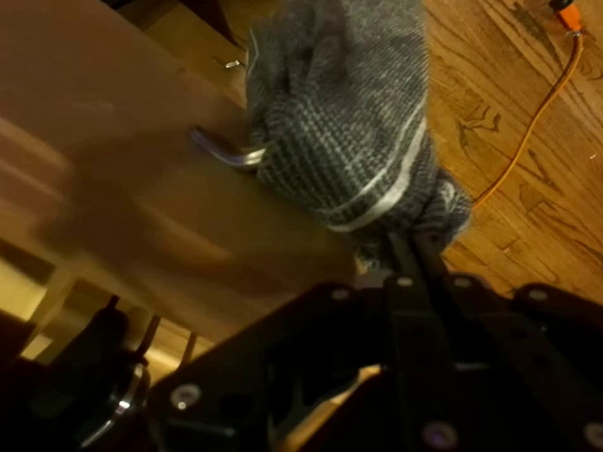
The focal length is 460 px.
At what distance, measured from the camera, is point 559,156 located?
1.06 m

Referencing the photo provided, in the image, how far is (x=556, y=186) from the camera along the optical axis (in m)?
1.11

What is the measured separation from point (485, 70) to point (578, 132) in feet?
0.93

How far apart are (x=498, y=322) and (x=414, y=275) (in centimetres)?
3.8

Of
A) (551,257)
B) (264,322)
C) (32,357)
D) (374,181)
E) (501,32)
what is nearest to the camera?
(264,322)

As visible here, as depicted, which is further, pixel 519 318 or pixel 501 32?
pixel 501 32

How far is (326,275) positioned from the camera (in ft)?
0.57

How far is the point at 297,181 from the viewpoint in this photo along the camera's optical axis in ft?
0.54

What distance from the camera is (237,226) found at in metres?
0.17

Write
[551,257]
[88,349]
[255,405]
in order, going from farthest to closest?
[551,257]
[88,349]
[255,405]

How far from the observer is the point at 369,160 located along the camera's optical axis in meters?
0.16

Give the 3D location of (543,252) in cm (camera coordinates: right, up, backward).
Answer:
(65.7, -7.1, -121.9)

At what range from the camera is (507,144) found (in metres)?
1.05

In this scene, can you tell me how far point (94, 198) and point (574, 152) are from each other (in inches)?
45.84

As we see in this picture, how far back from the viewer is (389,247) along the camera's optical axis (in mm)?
152

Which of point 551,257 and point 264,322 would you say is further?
point 551,257

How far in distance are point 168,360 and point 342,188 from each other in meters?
0.14

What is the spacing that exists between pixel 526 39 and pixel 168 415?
3.453 ft

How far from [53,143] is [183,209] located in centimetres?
4.3

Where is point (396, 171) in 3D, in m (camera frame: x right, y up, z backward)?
(0.034, 0.019, -0.162)

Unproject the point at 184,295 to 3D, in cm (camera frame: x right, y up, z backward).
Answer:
(-4.1, -2.5, -16.5)

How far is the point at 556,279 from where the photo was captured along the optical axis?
1274mm

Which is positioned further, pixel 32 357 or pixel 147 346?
pixel 32 357
